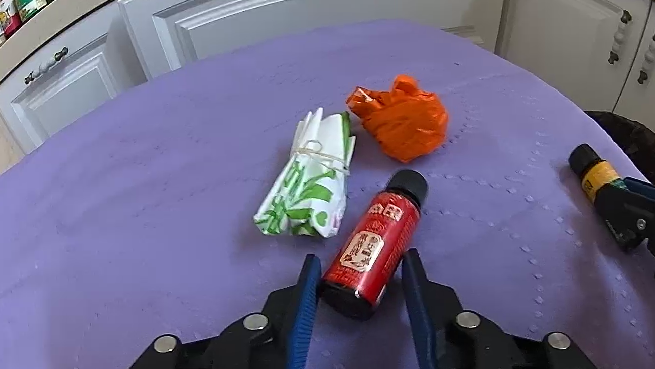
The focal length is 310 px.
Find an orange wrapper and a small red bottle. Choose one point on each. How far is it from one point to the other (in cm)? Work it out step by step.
Orange wrapper: at (407, 119), depth ≈ 15.7 cm
Small red bottle: at (357, 276), depth ≈ 10.8 cm
Offset in the image plane ≈ 7.2 cm
Depth offset = 15.7 − 10.8 = 4.9 cm
Straight-line distance = √(offset in the image plane² + depth offset²) = √(7.2² + 4.9²) = 8.7 cm
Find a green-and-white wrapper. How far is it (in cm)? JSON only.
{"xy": [304, 201], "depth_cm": 12.8}
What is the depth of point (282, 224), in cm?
12.6
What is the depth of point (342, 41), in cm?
28.6
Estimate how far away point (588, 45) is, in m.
0.464
